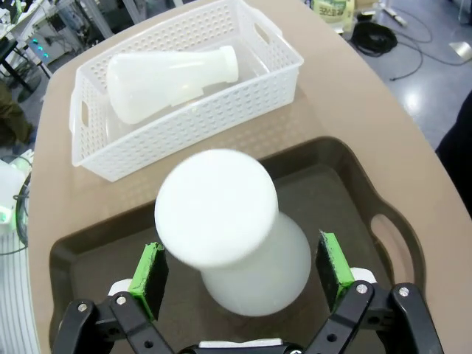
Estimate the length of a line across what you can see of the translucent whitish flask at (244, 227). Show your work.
True span ≈ 4.2 cm
Endpoints: (185, 262), (277, 208)
Span in pixels = √((277 - 185)² + (262 - 208)²) = 107 px
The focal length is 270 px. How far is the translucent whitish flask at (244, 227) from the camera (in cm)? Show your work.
Depth = focal length × true span / span in pixels = 270 × 4.2 / 107 = 10.6 cm
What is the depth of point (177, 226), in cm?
10.3
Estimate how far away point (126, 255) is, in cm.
28.8
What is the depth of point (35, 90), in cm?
212.4
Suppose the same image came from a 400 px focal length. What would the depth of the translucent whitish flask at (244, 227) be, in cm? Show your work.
Depth = focal length × true span / span in pixels = 400 × 4.2 / 107 = 15.7 cm
